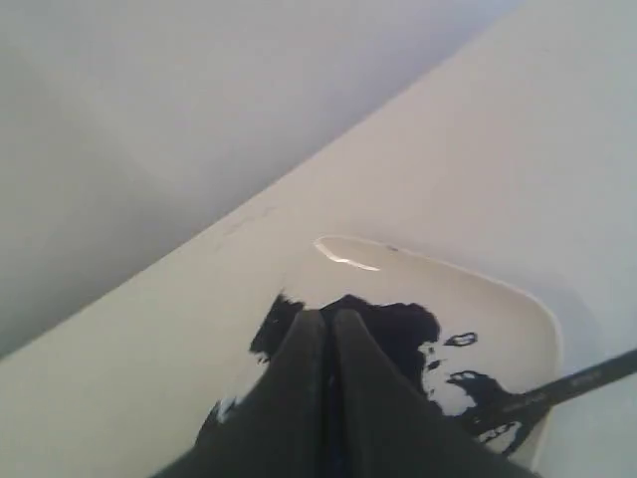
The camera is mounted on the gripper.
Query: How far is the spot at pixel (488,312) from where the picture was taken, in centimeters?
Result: 33.9 centimeters
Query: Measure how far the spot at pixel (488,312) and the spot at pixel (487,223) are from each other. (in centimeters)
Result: 7.4 centimeters
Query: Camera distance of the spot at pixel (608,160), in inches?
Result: 13.7 inches
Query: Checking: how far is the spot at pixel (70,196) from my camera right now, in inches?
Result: 24.4 inches
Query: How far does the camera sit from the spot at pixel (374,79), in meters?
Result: 0.560 meters
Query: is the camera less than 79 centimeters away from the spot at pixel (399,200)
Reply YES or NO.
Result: YES
